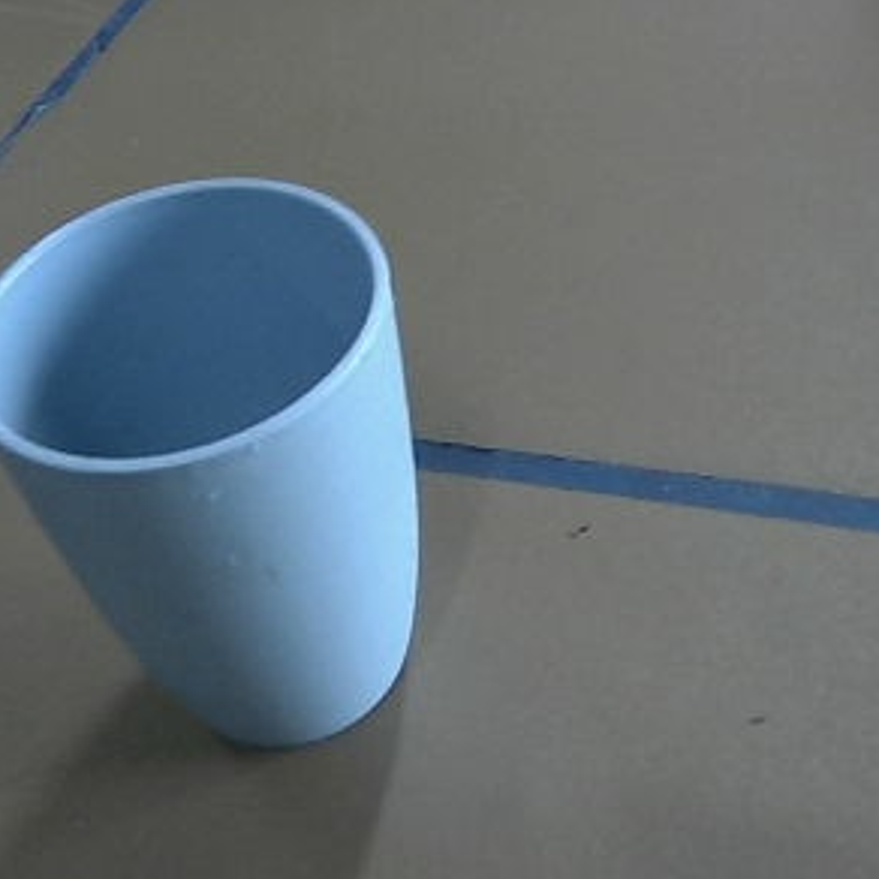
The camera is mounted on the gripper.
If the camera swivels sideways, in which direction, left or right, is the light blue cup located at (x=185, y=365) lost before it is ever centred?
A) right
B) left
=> A) right
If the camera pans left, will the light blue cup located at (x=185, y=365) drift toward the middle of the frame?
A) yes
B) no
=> A) yes
